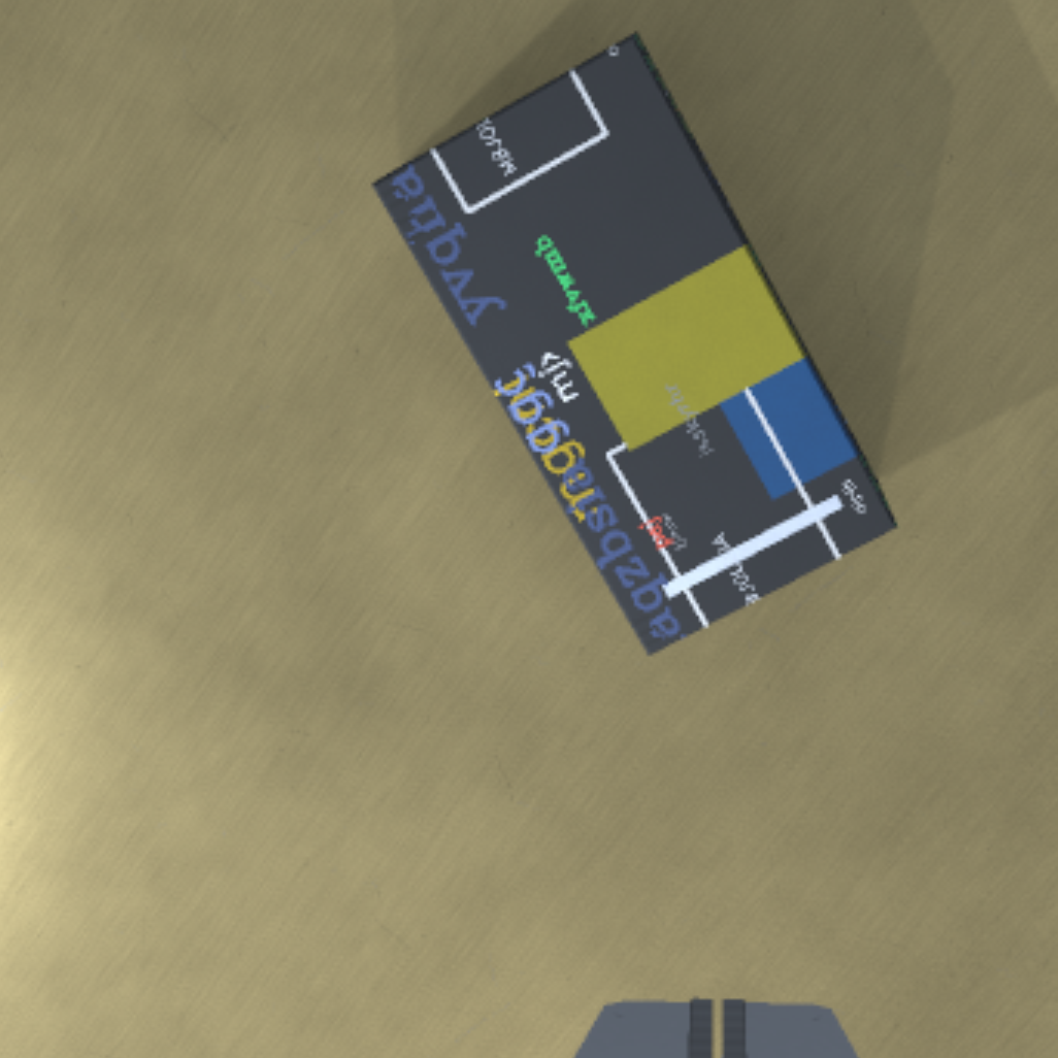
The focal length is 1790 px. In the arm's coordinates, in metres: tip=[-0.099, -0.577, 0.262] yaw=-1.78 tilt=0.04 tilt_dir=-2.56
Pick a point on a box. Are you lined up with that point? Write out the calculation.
Box: pixel (638, 344)
Spot straight below the gripper: (685, 341)
Gap right in the picture ≈ -0.010 m
Gap up in the picture ≈ 0.000 m
Picture right, in the arm's axes = (cos(yaw), sin(yaw)) = (cos(-1.78), sin(-1.78)) = (-0.208, -0.978)
Picture up, in the arm's axes = (-sin(yaw), cos(yaw)) = (0.978, -0.208)
Move = gap right · picture right + gap up · picture up = -0.010 · (-0.208, -0.978) + 0.000 · (0.978, -0.208) = (0.002, 0.010) m
Target = tip + move = (-0.099, -0.577) + (0.002, 0.010) = (-0.097, -0.567) m
Length of the move = √(0.002² + 0.010²) = 0.010 m
Lined up (within 0.02 m)? 0.010 < 0.02, so yes
